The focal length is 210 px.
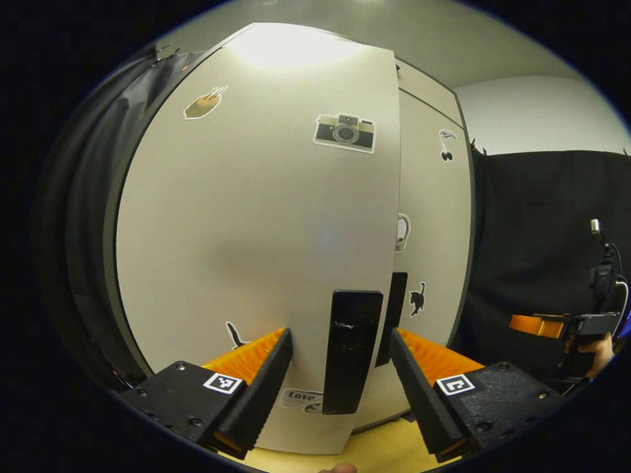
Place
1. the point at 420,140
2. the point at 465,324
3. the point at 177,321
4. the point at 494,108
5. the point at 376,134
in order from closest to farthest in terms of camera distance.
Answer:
the point at 177,321 < the point at 376,134 < the point at 420,140 < the point at 465,324 < the point at 494,108

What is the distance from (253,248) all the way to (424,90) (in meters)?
0.427

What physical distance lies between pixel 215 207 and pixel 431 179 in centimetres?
27.9

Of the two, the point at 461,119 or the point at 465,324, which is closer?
the point at 461,119

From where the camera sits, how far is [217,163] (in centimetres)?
13.0

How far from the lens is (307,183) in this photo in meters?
0.143

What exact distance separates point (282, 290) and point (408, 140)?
0.273 metres

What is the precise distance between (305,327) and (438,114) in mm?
427

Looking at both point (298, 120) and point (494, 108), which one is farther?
point (494, 108)

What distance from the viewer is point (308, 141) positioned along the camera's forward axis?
0.143 m

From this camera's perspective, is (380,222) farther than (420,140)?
No

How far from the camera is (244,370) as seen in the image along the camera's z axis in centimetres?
8.2

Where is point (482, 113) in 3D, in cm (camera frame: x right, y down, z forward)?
(140.7, -127.3, 109.1)

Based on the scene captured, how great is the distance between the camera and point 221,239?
13.2cm

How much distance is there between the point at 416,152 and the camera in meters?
0.253

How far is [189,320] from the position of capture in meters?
0.126

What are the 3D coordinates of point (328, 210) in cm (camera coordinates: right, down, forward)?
(0.9, -2.1, 14.6)

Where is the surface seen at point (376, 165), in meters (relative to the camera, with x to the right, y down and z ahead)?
(0.047, -0.064, 0.152)

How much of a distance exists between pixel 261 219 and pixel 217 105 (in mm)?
118

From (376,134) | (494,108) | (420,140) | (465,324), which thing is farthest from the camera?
(494,108)

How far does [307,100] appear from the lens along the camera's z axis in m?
0.141

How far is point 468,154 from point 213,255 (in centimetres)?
44.2

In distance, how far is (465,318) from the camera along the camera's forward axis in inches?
31.50
